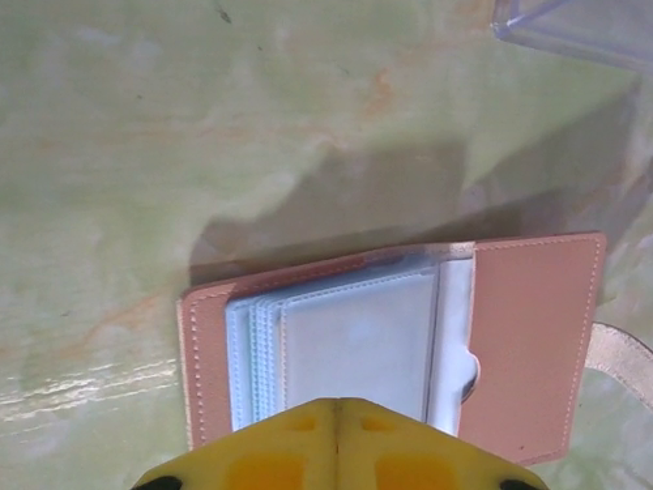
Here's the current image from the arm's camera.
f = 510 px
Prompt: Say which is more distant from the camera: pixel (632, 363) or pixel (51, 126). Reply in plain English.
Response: That would be pixel (632, 363).

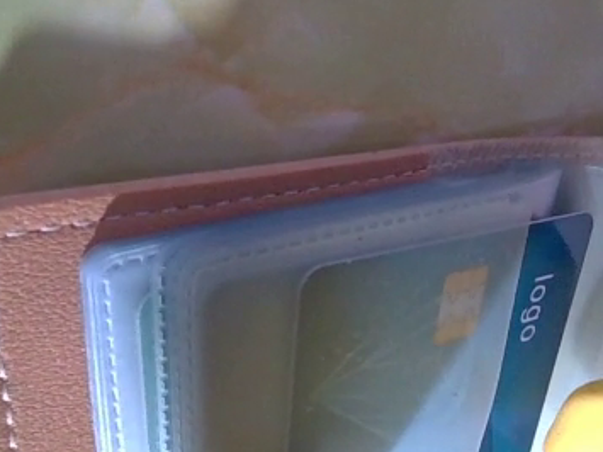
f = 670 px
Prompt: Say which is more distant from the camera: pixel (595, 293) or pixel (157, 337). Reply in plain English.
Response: That would be pixel (595, 293).

